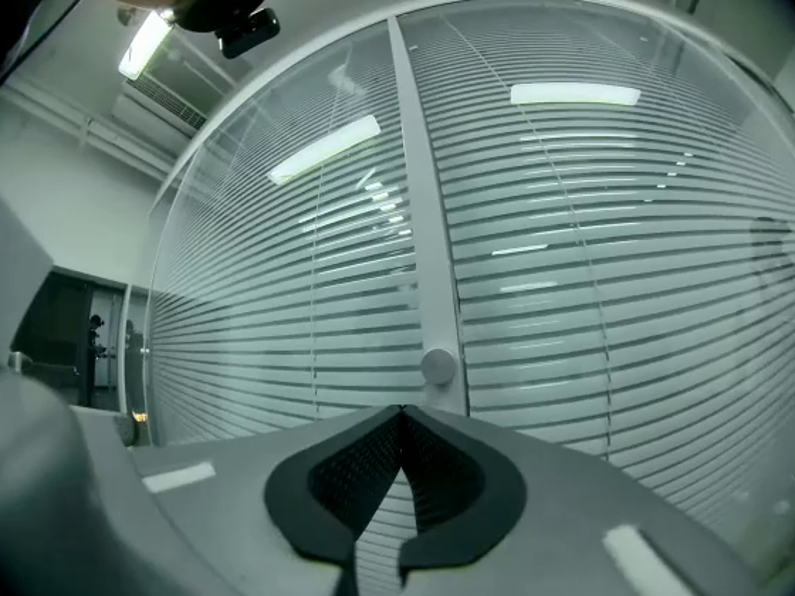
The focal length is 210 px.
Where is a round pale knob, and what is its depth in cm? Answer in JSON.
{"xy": [437, 366], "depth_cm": 17.6}
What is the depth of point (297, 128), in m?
0.39
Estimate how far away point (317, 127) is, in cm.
36.2
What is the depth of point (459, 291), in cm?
21.8
